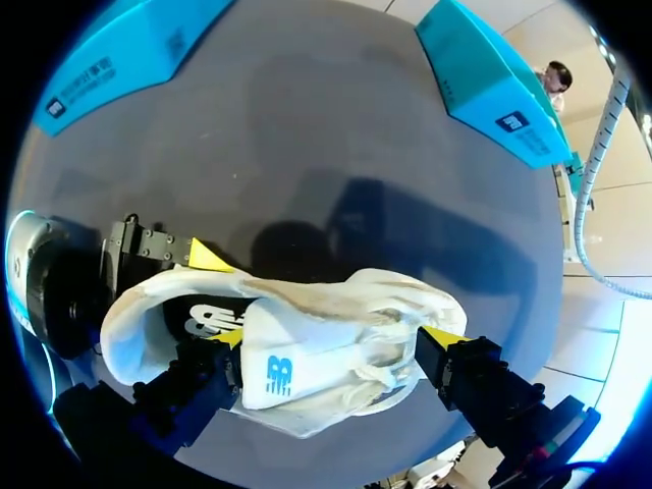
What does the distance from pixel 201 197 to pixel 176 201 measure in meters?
0.027

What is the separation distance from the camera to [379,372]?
0.119m

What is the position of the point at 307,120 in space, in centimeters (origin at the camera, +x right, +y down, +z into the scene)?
(-3.5, -13.6, 19.4)

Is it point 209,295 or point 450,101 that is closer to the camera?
point 209,295

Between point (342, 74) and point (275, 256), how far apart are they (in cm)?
24.0

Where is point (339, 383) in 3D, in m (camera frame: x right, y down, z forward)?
(0.000, 0.078, 0.109)

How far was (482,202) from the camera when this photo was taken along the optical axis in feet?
0.889

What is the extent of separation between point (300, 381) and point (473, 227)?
0.935 ft

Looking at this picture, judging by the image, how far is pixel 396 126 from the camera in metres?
0.226

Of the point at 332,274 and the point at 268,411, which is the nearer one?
the point at 268,411

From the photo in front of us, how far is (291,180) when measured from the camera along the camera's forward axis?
0.189m

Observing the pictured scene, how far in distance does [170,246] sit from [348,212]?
0.524ft

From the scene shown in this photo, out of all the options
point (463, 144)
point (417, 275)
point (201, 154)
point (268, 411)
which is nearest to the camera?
point (268, 411)

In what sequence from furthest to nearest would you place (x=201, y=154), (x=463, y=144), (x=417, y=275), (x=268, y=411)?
1. (x=463, y=144)
2. (x=417, y=275)
3. (x=201, y=154)
4. (x=268, y=411)

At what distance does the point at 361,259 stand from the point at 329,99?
0.185 metres

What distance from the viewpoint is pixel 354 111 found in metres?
0.210

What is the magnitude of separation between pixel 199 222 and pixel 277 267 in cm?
8.5

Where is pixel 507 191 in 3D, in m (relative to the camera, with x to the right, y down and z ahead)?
(0.317, -0.113, 0.302)

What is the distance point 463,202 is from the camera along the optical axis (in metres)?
0.255

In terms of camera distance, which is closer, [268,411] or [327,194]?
[268,411]

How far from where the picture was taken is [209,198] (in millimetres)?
165

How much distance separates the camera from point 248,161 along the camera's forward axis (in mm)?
176

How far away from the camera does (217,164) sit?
16.7 centimetres
